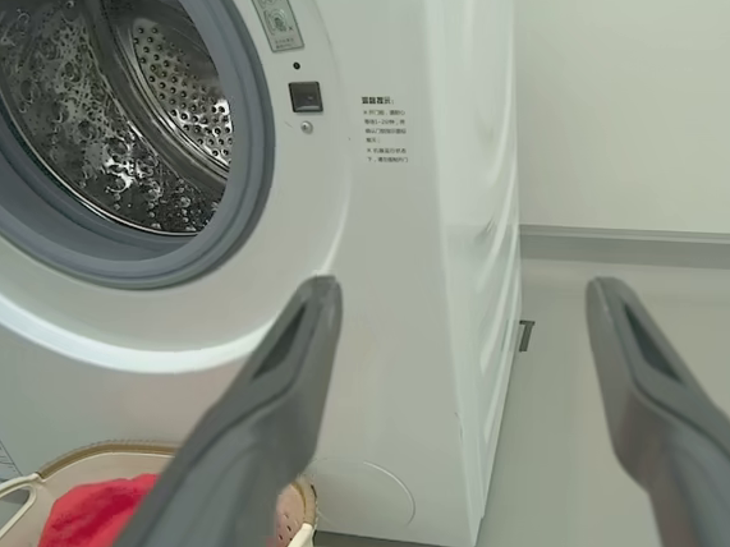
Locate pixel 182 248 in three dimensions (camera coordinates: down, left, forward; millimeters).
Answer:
(-20, 149, 537)

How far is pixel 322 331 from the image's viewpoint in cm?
10.2

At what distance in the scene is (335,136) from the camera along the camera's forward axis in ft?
1.468

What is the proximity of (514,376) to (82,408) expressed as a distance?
0.533m

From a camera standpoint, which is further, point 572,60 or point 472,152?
point 572,60

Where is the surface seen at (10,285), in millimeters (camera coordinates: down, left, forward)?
(12, 320, 606)

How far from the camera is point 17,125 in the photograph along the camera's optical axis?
0.601 metres

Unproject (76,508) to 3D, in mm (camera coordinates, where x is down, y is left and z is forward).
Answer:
(183, 223, 507)

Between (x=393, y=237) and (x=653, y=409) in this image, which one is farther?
(x=393, y=237)

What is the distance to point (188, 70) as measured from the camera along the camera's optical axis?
2.888 feet

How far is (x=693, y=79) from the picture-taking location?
2.888ft

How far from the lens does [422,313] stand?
0.476 m

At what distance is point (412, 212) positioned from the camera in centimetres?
44.0

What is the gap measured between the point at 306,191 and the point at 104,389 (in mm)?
293

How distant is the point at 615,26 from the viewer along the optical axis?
0.889 m

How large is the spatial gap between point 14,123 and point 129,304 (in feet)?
0.639

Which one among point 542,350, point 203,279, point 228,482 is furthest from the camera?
point 542,350

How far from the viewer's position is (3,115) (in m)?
0.592

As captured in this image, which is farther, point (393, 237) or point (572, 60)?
point (572, 60)

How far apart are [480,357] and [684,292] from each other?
1.901 feet

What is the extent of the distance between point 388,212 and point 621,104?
2.142 ft

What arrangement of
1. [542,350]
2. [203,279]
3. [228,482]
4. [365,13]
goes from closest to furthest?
[228,482] < [365,13] < [203,279] < [542,350]

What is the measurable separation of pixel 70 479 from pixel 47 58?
0.453 m
